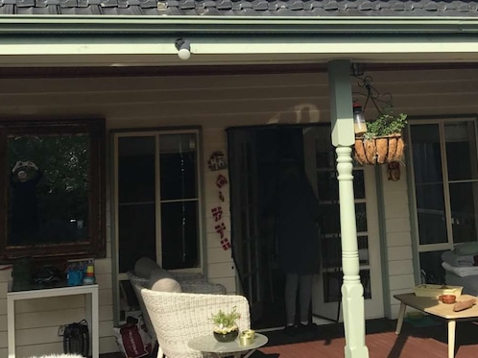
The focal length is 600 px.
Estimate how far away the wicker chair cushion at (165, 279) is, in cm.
464.8
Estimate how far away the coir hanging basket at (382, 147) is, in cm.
442.2
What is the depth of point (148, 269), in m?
5.355
